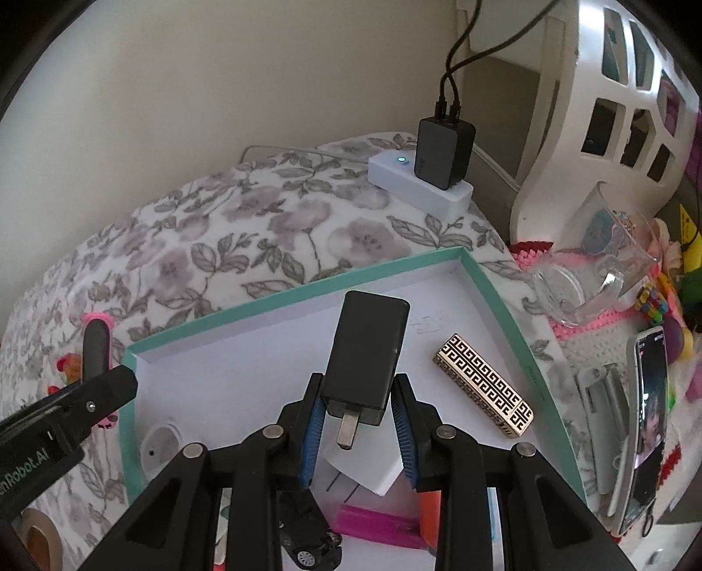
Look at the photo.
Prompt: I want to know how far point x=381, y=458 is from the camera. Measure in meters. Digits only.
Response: 0.122

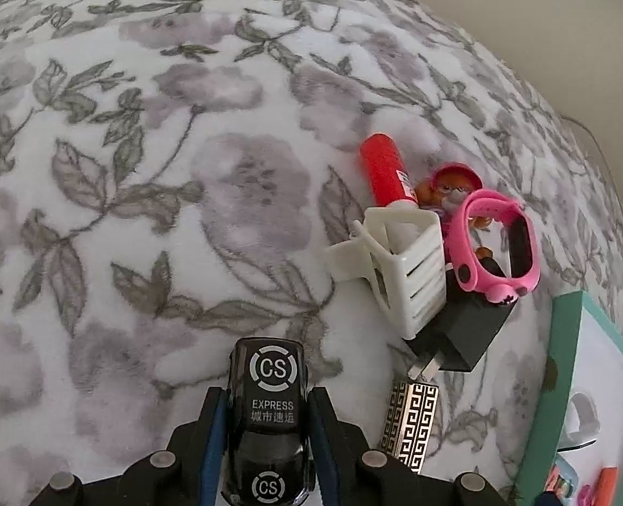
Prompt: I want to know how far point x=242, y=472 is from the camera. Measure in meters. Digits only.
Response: 0.091

